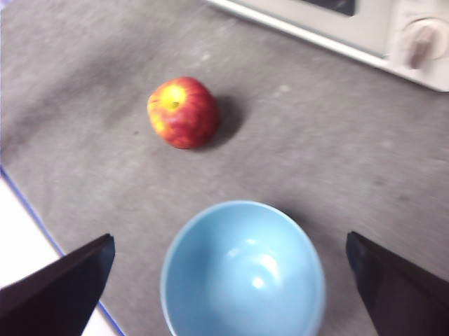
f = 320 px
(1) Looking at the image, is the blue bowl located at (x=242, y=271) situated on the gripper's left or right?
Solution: Right.
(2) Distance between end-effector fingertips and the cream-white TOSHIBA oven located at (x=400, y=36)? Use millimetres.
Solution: 245 millimetres.
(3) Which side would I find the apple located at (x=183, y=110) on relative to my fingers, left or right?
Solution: Left.
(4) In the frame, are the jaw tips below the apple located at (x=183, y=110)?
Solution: Yes.
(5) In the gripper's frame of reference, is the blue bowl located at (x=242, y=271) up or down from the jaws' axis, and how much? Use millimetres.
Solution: Down by 121 millimetres.
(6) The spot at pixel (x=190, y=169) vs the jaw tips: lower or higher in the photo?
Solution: Higher.
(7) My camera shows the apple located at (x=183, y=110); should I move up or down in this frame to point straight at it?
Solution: Up.
